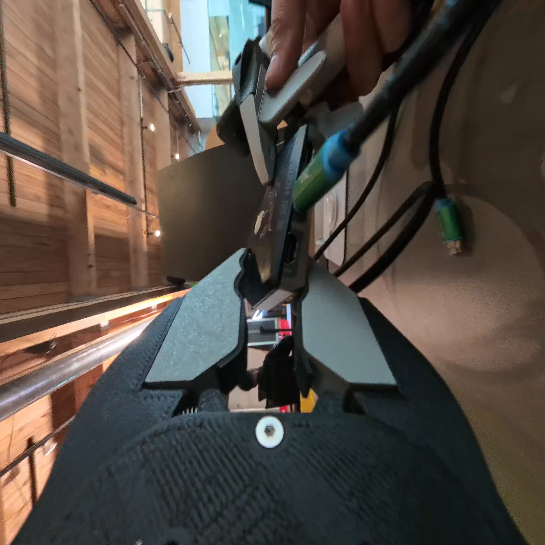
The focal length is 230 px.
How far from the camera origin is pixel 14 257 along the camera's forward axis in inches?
89.90

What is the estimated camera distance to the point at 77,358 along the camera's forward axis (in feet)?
6.805

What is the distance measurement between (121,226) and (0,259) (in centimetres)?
191.1

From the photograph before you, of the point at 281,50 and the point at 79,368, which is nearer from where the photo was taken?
the point at 281,50

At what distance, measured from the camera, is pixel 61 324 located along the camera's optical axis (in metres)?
1.605

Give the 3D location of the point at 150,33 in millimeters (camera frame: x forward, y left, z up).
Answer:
(4107, 2185, 4291)

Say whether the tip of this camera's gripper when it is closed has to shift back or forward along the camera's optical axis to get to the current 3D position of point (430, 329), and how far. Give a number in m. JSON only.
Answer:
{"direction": "forward", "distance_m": 0.055}

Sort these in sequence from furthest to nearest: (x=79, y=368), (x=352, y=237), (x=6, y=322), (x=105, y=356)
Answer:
(x=105, y=356)
(x=79, y=368)
(x=6, y=322)
(x=352, y=237)

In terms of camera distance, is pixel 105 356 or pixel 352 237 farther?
pixel 105 356

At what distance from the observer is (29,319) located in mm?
1853

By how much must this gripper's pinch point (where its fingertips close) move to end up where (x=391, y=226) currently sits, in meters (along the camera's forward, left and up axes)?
(0.109, -0.137, 0.038)

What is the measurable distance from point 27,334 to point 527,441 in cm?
212.1

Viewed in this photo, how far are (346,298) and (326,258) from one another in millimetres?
518

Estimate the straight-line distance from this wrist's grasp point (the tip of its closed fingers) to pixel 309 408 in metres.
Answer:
0.305

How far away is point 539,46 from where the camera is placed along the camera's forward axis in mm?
117

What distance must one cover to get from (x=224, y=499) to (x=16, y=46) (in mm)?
4297

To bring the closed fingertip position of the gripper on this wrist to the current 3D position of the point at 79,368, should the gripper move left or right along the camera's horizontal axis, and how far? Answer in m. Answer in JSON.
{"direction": "left", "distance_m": 1.736}

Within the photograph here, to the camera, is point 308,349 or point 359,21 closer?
point 308,349

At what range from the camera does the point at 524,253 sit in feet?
0.419

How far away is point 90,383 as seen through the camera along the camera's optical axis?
291.3cm

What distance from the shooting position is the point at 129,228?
4.102 meters

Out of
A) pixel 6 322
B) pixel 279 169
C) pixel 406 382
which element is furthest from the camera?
pixel 6 322

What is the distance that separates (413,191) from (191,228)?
1.540 feet

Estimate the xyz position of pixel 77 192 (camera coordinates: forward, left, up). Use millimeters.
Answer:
(2863, 2447, 1008)

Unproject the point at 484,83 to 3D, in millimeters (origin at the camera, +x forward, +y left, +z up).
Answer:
(148, -137, 122)

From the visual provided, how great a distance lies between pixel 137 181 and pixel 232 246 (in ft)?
15.065

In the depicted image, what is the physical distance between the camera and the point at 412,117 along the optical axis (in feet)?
0.724
